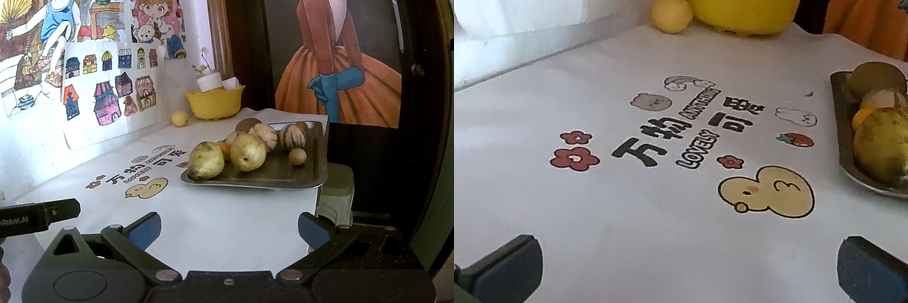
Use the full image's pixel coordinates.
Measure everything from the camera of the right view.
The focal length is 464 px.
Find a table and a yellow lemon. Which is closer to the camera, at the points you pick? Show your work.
Table: pixel (560, 212), depth: about 23.7 cm
Yellow lemon: pixel (672, 12), depth: about 61.6 cm
Depths: 23.7 < 61.6
Answer: table
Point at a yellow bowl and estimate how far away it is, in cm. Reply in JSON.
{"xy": [741, 2], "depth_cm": 63.8}
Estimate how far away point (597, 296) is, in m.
0.19
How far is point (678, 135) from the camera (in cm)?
34.3
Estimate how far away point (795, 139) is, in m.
0.37
